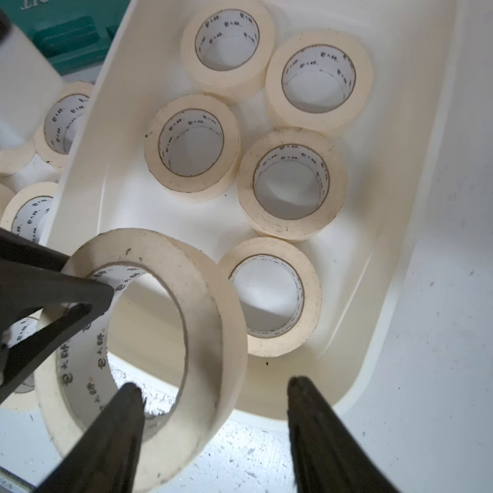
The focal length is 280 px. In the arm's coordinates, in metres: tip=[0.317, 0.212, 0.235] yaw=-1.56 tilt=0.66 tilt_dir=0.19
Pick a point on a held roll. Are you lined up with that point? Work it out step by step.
Held roll: at (207, 307)
Going straight down, the gripper lands at: (217, 382)
Gap right in the image ≈ -0.005 m
Gap up in the image ≈ 0.028 m
Image right, in the arm's axes = (cos(yaw), sin(yaw)) = (cos(-1.56), sin(-1.56)) = (0.011, -1.000)
Image up, in the arm's axes = (-sin(yaw), cos(yaw)) = (1.000, 0.011)
Move = gap right · image right + gap up · image up = -0.005 · (0.011, -1.000) + 0.028 · (1.000, 0.011) = (0.028, 0.005) m
New position = tip + move = (0.317, 0.212) + (0.028, 0.005) = (0.345, 0.217) m
Length of the move = √(0.028² + 0.005²) = 0.028 m
Lined up (within 0.02 m)? 0.028 ≥ 0.02, so no
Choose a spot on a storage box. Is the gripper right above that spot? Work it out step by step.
Storage box: at (378, 299)
Going straight down, the gripper lands at: (217, 382)
Gap right in the image ≈ 0.119 m
Gap up in the image ≈ 0.032 m
Image right, in the arm's axes = (cos(yaw), sin(yaw)) = (cos(-1.56), sin(-1.56)) = (0.011, -1.000)
Image up, in the arm's axes = (-sin(yaw), cos(yaw)) = (1.000, 0.011)
Move = gap right · image right + gap up · image up = 0.119 · (0.011, -1.000) + 0.032 · (1.000, 0.011) = (0.033, -0.119) m
New position = tip + move = (0.317, 0.212) + (0.033, -0.119) = (0.350, 0.093) m
Length of the move = √(0.033² + (-0.119)²) = 0.123 m
Lined up (within 0.02 m)? 0.123 ≥ 0.02, so no
